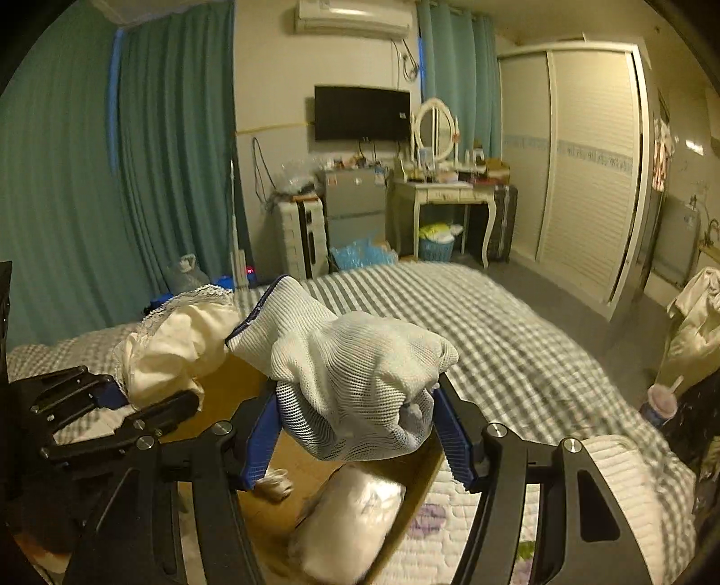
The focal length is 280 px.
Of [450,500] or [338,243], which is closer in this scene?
[450,500]

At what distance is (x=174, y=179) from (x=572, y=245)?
9.892 ft

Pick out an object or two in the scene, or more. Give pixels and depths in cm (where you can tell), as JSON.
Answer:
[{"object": "open box", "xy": [234, 383], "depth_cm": 24.9}, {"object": "quilted floral mat", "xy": [531, 518]}, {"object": "gray checked cover", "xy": [495, 324], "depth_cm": 43.0}, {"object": "cream garment", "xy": [176, 351]}]

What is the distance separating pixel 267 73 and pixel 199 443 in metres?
2.168

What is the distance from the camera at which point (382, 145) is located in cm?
186.9

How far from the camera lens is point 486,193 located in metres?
1.868

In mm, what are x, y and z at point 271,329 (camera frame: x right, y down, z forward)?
(-43, 13, 130)

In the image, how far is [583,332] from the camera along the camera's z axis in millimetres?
1352

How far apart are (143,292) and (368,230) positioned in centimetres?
173.0

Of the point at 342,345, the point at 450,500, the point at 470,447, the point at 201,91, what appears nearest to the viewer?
the point at 470,447

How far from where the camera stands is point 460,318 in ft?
1.479

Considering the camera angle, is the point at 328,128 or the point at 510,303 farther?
the point at 328,128

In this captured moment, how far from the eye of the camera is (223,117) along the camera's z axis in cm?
149.0

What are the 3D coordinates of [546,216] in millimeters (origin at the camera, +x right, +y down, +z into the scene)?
(1554, -711, 1842)

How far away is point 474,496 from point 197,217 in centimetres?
212.9

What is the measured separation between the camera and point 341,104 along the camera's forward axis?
157.9cm

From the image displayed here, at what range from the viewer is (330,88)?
1488 millimetres

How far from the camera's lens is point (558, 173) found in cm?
159.7
